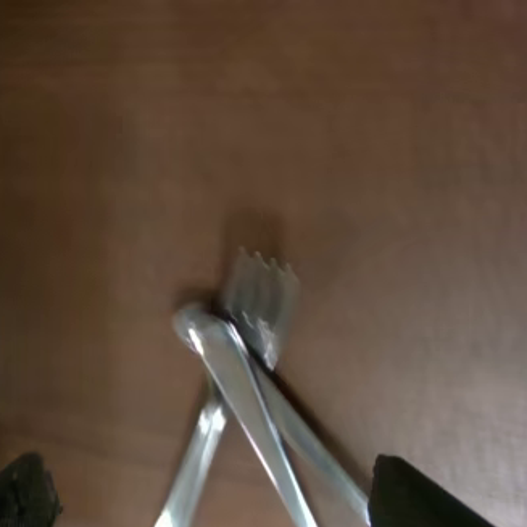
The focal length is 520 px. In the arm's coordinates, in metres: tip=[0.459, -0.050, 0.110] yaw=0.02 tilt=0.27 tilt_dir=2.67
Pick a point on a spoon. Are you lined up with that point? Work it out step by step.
Spoon: at (208, 336)
Where the gripper would land: (280, 293)
Error right in the image ~ -0.029 m
Error up in the image ~ -0.021 m
Image right, in the arm's axes = (cos(yaw), sin(yaw)) = (cos(0.02), sin(0.02)) = (1.000, 0.020)
Image up, in the arm's axes = (-sin(yaw), cos(yaw)) = (-0.020, 1.000)
Move = error right * image right + error up * image up = -0.029 * (1.000, 0.020) + (-0.021) * (-0.020, 1.000) = (-0.029, -0.022) m
Target = tip + move = (0.459, -0.050) + (-0.029, -0.022) = (0.430, -0.072) m
Length of the move = sqrt((-0.029)**2 + (-0.022)**2) = 0.036 m
Lined up (within 0.02 m)? 0.036 >= 0.02, so no
